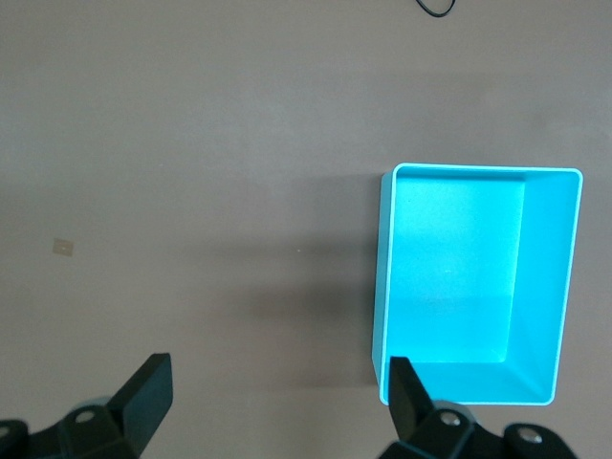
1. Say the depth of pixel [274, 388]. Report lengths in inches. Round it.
I'd estimate 23 inches.
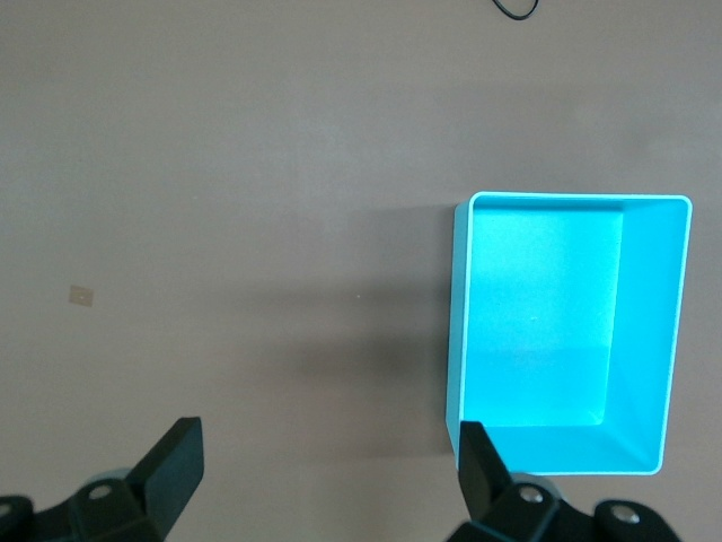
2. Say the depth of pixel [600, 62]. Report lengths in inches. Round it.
I'd estimate 21 inches.
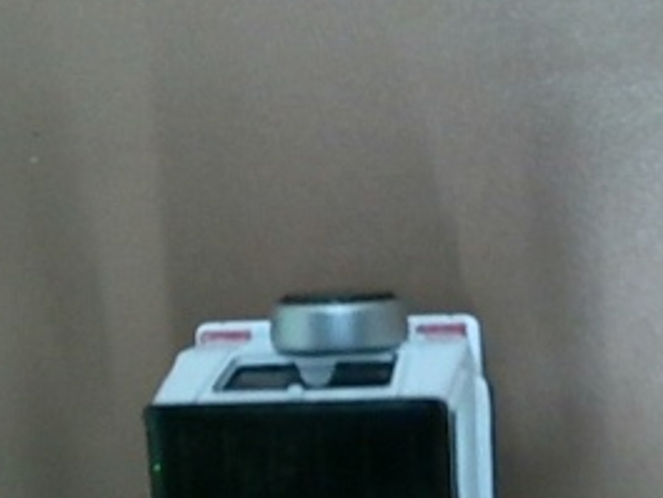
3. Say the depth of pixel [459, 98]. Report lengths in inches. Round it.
I'd estimate 7 inches.
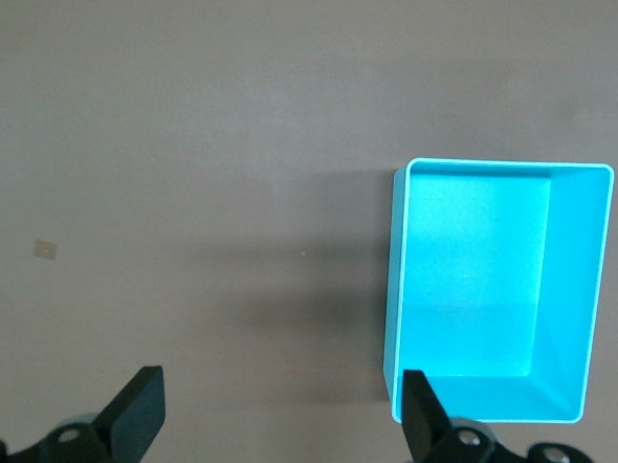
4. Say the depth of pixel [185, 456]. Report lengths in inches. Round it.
I'd estimate 24 inches.
